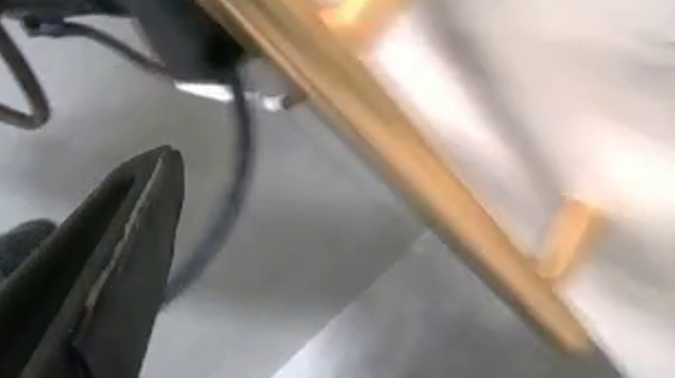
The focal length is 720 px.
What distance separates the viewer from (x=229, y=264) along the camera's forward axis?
2.822ft

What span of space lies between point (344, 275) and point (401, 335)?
109mm

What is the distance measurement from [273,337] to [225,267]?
0.15 m

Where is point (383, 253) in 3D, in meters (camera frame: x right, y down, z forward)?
(0.063, 0.086, 0.949)

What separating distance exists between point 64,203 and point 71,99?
115 millimetres

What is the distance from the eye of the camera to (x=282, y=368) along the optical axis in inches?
39.41

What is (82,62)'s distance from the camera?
648 mm

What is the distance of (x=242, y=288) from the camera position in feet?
2.91

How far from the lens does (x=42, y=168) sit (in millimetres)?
698

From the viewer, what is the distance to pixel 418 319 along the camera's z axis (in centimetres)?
89.9

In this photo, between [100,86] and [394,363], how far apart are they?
1.558 ft

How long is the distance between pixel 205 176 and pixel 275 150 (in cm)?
7.9

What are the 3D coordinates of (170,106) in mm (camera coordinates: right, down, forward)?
(-158, -79, 709)

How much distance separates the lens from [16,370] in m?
0.09

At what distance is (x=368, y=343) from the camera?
0.93 meters

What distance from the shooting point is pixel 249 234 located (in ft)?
2.76

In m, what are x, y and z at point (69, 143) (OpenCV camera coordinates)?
(-0.247, -0.042, 0.694)
